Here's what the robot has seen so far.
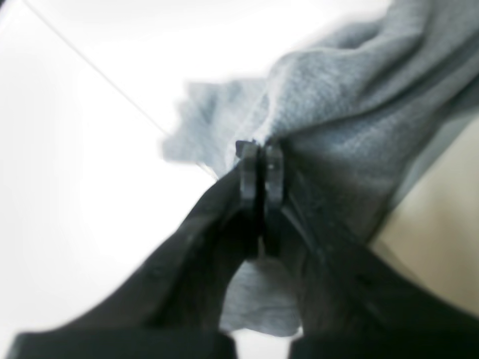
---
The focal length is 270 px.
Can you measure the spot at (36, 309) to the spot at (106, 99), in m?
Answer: 0.225 m
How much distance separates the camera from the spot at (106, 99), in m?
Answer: 0.286 m
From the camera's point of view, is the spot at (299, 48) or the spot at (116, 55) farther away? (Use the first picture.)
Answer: The spot at (116, 55)
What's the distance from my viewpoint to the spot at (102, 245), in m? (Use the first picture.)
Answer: 0.272 m
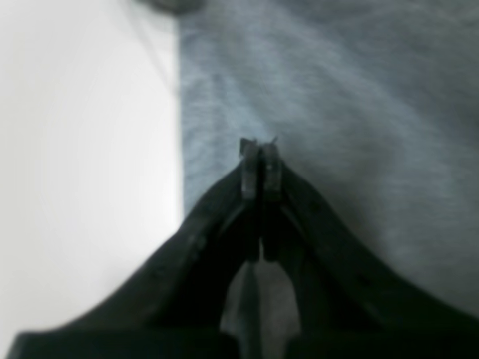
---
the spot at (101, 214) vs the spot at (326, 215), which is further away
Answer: The spot at (101, 214)
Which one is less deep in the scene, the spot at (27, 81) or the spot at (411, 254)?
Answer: The spot at (411, 254)
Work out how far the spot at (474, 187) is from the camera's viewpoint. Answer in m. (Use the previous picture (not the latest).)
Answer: 0.175 m
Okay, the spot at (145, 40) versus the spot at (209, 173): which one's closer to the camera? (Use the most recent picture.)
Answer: The spot at (209, 173)
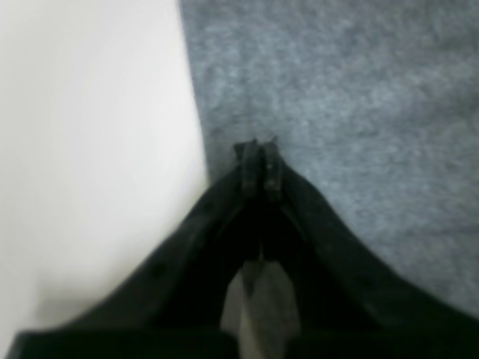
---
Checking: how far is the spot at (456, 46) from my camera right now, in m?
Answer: 0.112 m
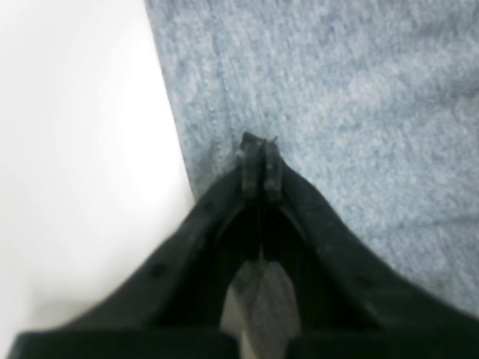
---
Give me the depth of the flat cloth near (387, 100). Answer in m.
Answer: 0.118 m
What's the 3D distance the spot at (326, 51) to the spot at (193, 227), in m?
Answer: 0.099 m
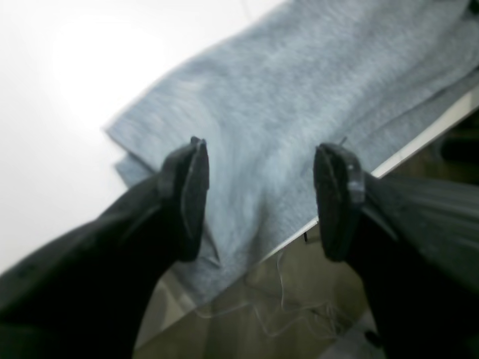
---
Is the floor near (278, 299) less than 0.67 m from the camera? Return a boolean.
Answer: False
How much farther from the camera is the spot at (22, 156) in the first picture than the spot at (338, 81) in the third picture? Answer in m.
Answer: 0.191 m
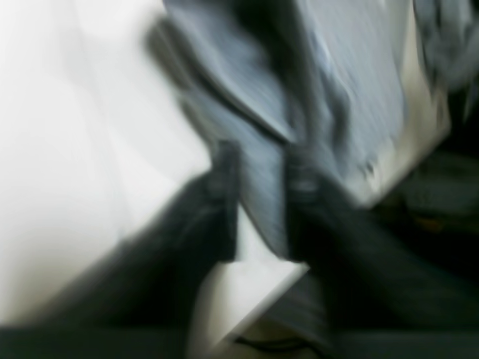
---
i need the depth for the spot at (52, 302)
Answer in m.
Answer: 0.126 m
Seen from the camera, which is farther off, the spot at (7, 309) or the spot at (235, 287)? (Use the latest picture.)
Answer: The spot at (235, 287)
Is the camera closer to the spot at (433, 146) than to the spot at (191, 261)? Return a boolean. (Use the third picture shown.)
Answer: False
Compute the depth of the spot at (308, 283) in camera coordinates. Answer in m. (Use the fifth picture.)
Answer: 1.388 m
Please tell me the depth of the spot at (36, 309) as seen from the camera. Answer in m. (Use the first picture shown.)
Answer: 0.291 m
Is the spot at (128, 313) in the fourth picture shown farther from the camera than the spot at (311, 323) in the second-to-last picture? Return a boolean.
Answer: False
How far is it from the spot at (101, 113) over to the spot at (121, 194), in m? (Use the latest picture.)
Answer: 0.042 m
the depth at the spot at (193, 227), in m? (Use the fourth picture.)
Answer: 0.075 m
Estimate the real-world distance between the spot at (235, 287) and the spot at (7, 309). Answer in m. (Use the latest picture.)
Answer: 0.117 m
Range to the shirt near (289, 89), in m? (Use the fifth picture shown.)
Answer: 0.245 m
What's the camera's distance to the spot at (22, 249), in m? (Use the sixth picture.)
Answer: 0.120 m
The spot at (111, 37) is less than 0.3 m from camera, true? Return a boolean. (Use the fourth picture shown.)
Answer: True
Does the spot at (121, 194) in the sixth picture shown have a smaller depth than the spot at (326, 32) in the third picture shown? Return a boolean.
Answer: False
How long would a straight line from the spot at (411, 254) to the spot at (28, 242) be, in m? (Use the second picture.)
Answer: 0.200 m
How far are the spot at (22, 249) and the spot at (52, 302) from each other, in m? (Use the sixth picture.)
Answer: 0.027 m
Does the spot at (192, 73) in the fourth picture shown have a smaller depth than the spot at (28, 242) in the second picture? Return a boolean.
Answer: True
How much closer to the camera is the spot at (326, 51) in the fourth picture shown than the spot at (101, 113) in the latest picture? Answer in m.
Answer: 0.022 m
